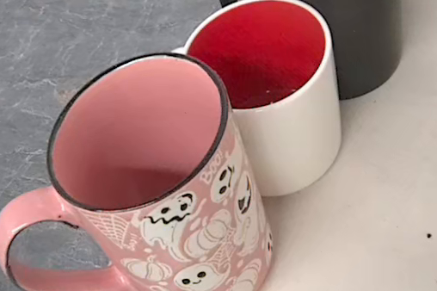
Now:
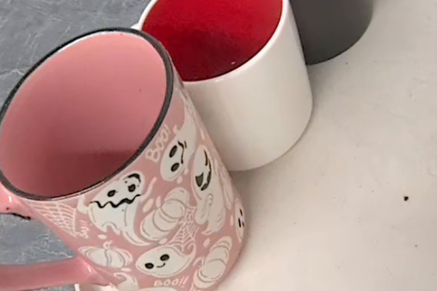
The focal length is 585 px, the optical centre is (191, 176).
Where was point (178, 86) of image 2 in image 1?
[230, 114]
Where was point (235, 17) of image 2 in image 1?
[279, 51]
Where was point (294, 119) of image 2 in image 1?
[324, 151]
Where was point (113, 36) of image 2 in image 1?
[169, 61]
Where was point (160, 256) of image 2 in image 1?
[197, 273]
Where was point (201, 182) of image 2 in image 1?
[242, 205]
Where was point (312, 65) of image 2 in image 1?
[343, 101]
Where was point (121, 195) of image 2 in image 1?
[173, 212]
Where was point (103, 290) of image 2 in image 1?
out of view
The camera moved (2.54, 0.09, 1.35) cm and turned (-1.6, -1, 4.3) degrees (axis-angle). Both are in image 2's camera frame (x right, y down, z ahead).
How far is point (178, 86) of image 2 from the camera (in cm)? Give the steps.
Same point in image 1: (230, 114)
Lens distortion: small, but non-square pixels can throw off triangulation
Depth by eye ≈ 24.1 cm
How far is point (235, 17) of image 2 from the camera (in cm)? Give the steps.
Same point in image 1: (279, 51)
Lens distortion: small, but non-square pixels can throw off triangulation
Depth by eye ≈ 33.5 cm
